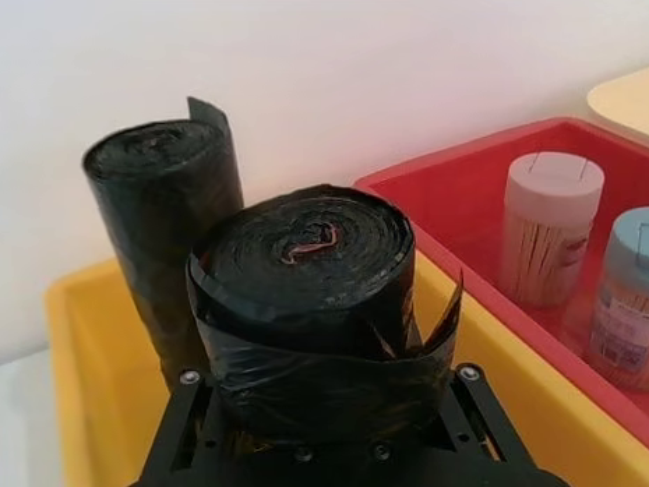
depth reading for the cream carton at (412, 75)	not in the image
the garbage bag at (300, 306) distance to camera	12 centimetres
